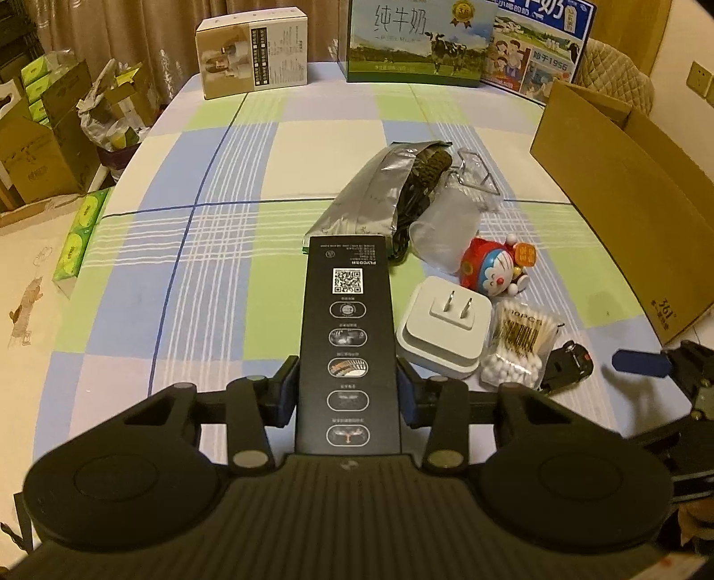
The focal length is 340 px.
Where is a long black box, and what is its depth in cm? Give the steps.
Location: (348, 339)
Edges: (300, 345), (394, 345)
Size in pixels = 394 - 300 = 94 px
Actual size ~ 4.1 cm
Distance = focal length * actual size / size in pixels = 340 * 4.1 / 94 = 14.8 cm
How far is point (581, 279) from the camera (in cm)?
28.4
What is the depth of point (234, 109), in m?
0.44
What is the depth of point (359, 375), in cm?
13.6
